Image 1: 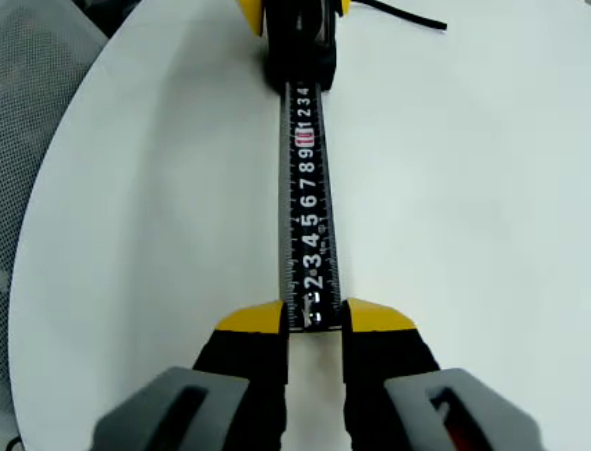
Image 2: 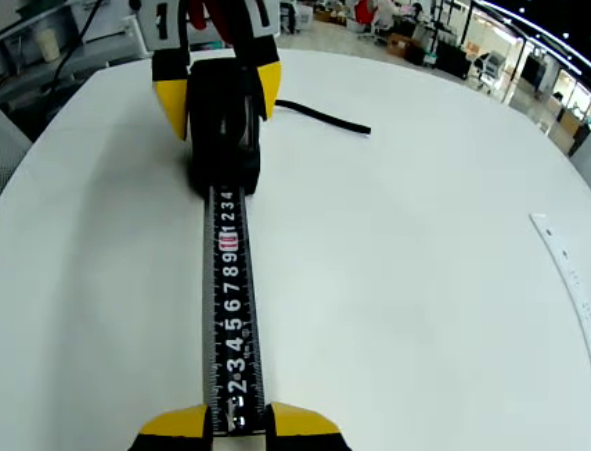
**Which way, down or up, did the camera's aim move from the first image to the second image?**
up

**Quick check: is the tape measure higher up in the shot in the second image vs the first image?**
no

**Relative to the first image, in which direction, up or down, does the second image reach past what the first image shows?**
up

